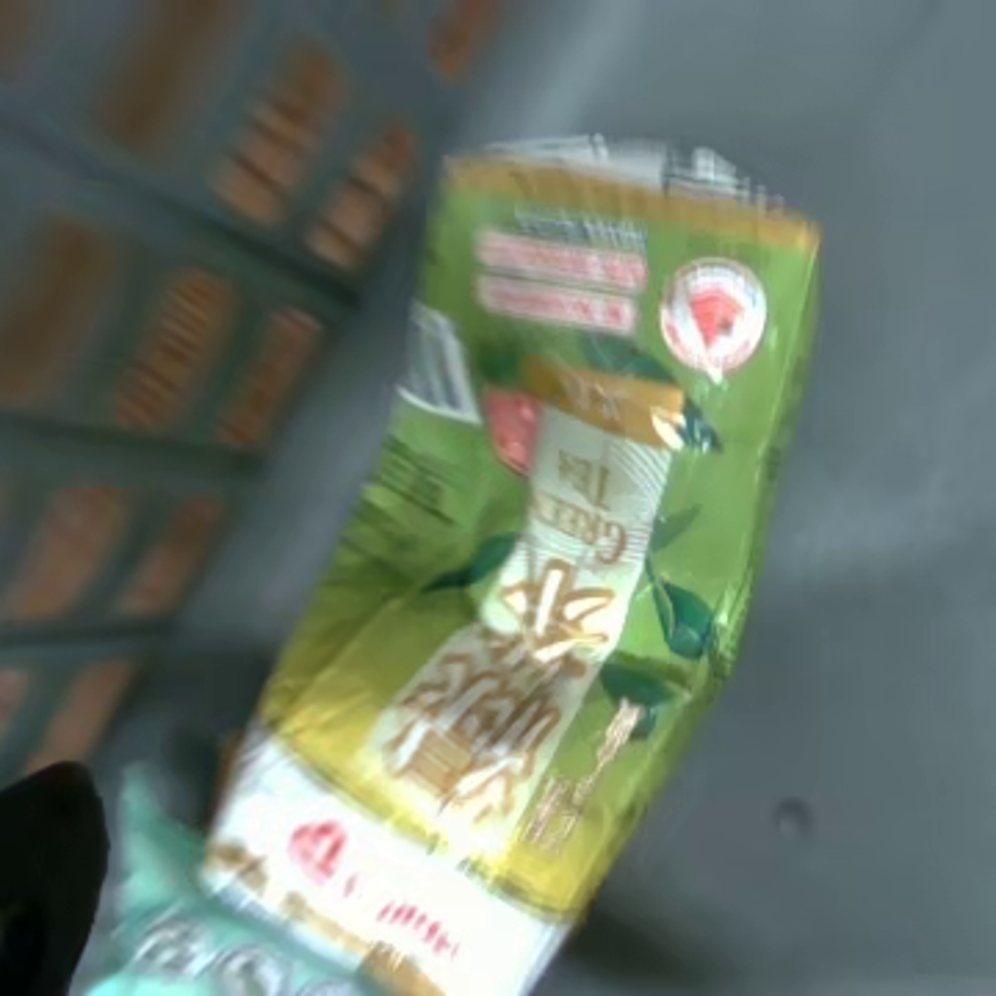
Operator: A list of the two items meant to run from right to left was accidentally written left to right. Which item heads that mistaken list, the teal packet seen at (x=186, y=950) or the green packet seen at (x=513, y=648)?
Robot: the teal packet
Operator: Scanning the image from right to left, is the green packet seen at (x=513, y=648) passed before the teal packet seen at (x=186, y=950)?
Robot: yes
